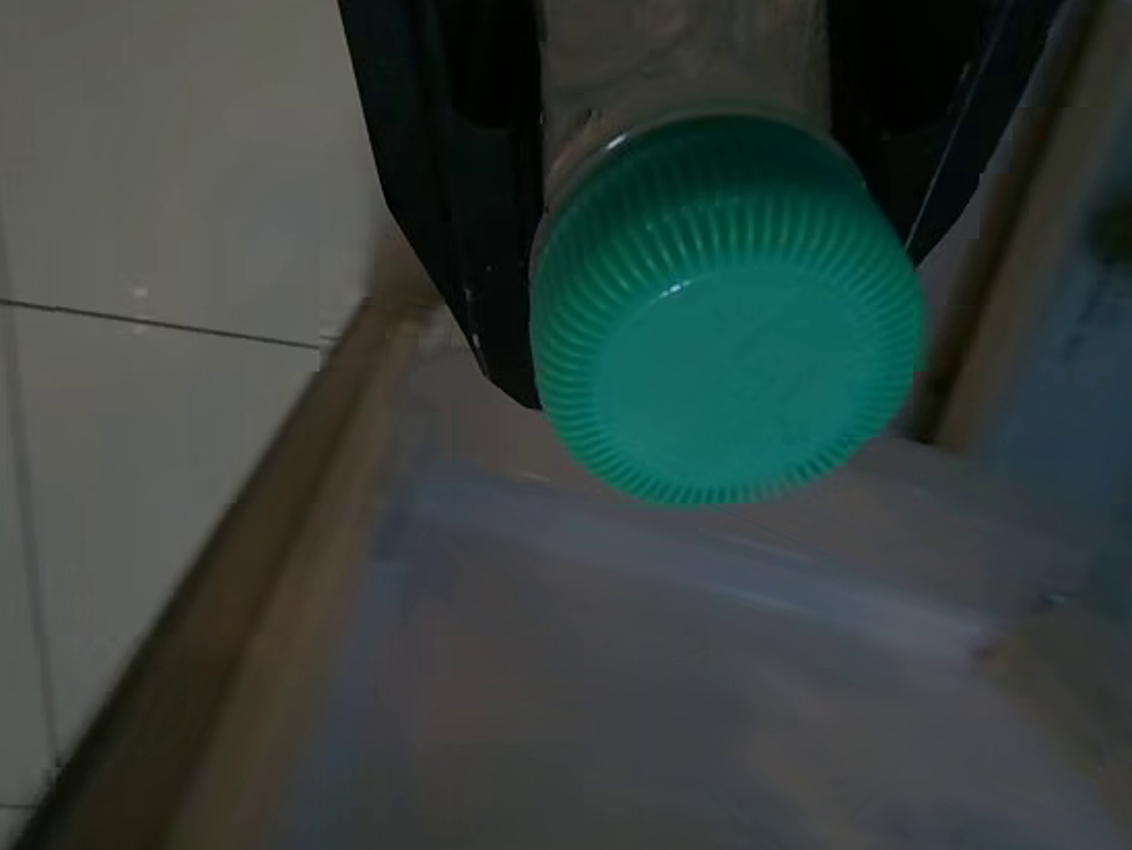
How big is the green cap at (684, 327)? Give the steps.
Real span ≈ 3.0 cm
Endpoints: (542, 399), (887, 226)
Apparent span = √((887 − 542)² + (399 − 226)²) = 386 px
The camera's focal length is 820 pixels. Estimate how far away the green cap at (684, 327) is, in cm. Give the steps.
Distance = focal length × real span / apparent span = 820 × 3.0 / 386 = 6.4 cm
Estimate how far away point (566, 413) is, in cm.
6.9
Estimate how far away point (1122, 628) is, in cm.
43.7
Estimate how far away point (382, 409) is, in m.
0.362
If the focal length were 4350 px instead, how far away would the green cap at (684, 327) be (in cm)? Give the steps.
Distance = focal length × real span / apparent span = 4350 × 3.0 / 386 = 33.8 cm
